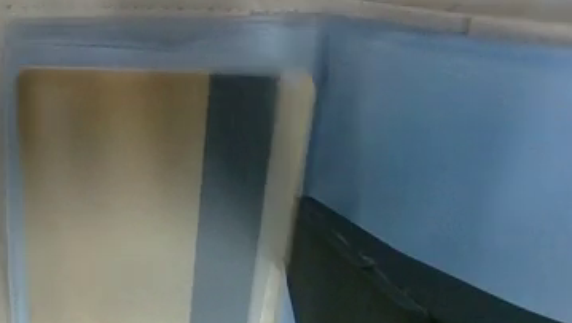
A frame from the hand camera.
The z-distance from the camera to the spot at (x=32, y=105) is 13.5 centimeters.
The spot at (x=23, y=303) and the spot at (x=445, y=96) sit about 10.4 centimeters from each other.
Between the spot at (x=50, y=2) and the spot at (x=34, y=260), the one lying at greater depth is the spot at (x=34, y=260).
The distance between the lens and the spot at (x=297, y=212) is 15.0 centimeters.
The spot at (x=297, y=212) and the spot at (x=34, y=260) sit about 5.9 centimeters from each other.
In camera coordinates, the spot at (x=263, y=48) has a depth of 14.2 centimeters.
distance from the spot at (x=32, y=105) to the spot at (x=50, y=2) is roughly 2.2 centimeters
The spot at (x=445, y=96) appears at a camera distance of 15.4 centimeters.
